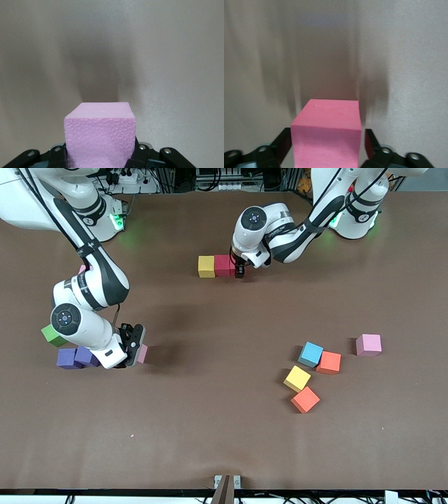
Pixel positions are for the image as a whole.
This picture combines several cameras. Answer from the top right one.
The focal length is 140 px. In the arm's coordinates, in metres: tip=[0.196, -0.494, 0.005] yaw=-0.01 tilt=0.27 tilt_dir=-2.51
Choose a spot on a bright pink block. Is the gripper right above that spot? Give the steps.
Bright pink block: at (327, 119)
Spot straight below the gripper: (331, 130)
Offset right in the picture ≈ 0.011 m (as if seen from straight overhead; perspective puts the point's pixel left of the landing spot)
Offset up in the picture ≈ 0.043 m
Picture right, in the arm's axes = (cos(yaw), sin(yaw)) = (cos(-0.01), sin(-0.01)) = (1.000, -0.010)
Picture up, in the arm's axes = (-sin(yaw), cos(yaw)) = (0.010, 1.000)
Move = offset right × picture right + offset up × picture up = 0.011 × (1.000, -0.010) + 0.043 × (0.010, 1.000) = (0.011, 0.043) m
Goal = tip + move = (0.196, -0.494) + (0.011, 0.043) = (0.207, -0.451) m
Distance to move = √(0.011² + 0.043²) = 0.044 m
Lined up (within 0.02 m)? 0.044 ≥ 0.02, so no
